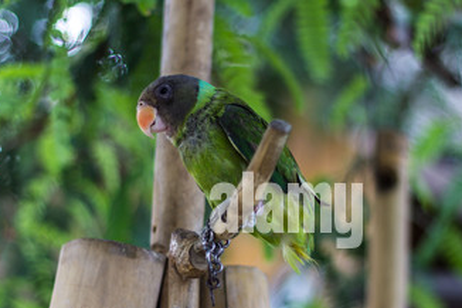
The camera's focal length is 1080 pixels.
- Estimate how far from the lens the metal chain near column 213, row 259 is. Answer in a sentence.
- The metal chain near column 213, row 259 sits about 87.3 centimetres away.
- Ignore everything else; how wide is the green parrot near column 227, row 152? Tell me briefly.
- About 7.9 centimetres across.
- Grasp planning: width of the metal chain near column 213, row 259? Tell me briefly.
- Maybe 1.2 centimetres.
